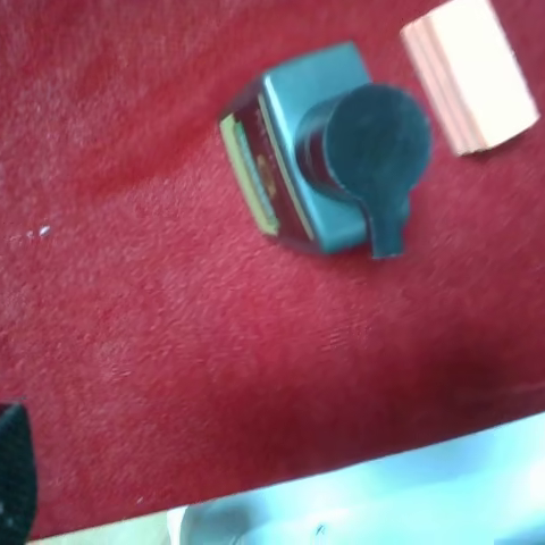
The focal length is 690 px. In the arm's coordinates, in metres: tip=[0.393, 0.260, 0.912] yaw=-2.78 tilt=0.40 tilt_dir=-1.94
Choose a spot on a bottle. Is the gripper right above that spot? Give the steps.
Bottle: at (327, 153)
Spot straight below the gripper: (170, 300)
Gap right in the image ≈ 0.027 m
Gap up in the image ≈ 0.056 m
Image right, in the arm's axes = (cos(yaw), sin(yaw)) = (cos(-2.78), sin(-2.78)) = (-0.935, -0.354)
Image up, in the arm's axes = (-sin(yaw), cos(yaw)) = (0.354, -0.935)
Move = gap right * image right + gap up * image up = 0.027 * (-0.935, -0.354) + 0.056 * (0.354, -0.935) = (-0.005, -0.062) m
New position = tip + move = (0.393, 0.260) + (-0.005, -0.062) = (0.388, 0.198) m
Distance to move = sqrt((-0.005)^2 + (-0.062)^2) = 0.062 m
Lined up (within 0.02 m)? 0.062 >= 0.02, so no
